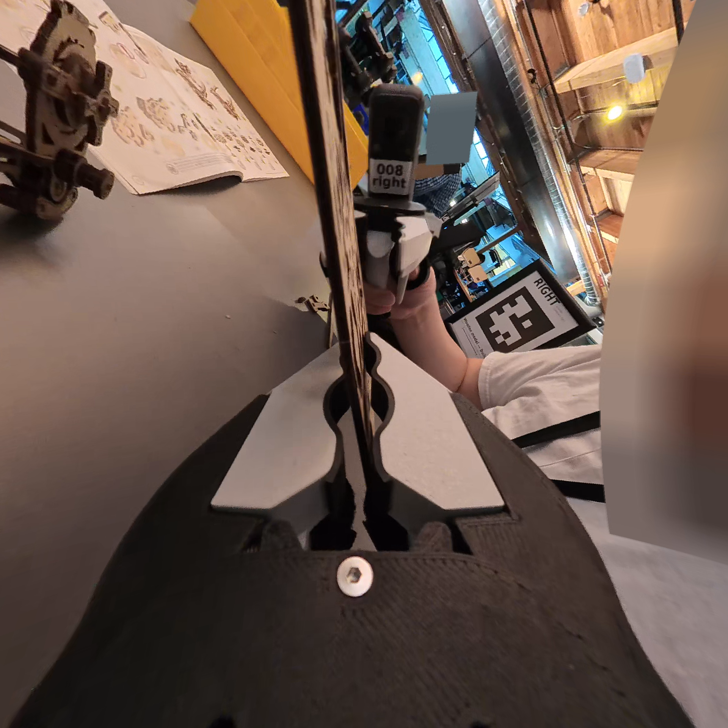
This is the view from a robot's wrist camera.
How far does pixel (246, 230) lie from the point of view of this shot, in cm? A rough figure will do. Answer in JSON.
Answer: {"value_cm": 27}
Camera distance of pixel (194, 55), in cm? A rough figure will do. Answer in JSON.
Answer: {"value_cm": 36}
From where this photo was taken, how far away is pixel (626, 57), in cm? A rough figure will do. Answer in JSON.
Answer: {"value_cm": 311}
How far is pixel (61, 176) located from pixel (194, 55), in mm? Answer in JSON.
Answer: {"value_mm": 379}
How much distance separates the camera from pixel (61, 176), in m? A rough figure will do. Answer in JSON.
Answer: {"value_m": 0.13}
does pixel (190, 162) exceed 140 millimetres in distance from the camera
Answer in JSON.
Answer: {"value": true}
